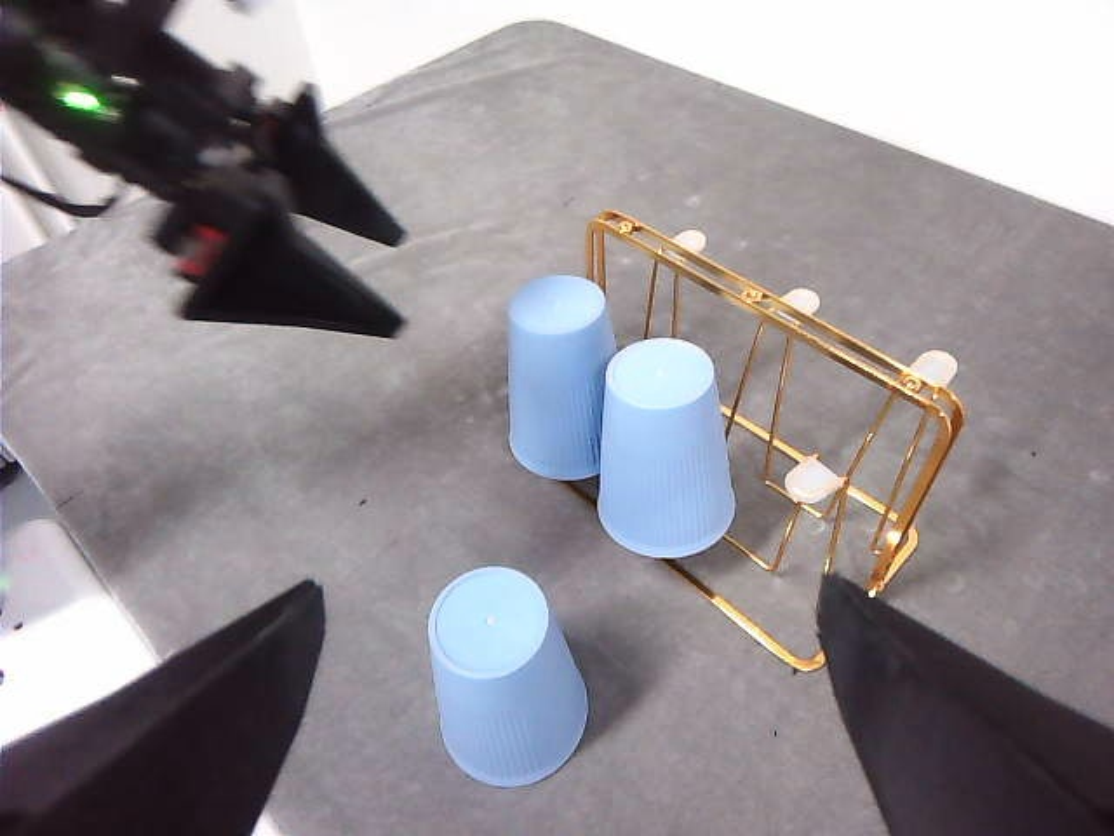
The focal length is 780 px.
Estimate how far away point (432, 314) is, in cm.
66.9
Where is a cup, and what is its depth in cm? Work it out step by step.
Position in the image: (667, 495)
Edges: (642, 342), (674, 556)
Size in the image = √((674 - 642)² + (556 - 342)²) = 216 px
True size ≈ 12.3 cm
Distance = focal length · true size / size in the image = 780 · 12.3 / 216 = 44.4 cm
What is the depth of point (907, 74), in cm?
75.3
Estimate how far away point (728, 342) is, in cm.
62.8
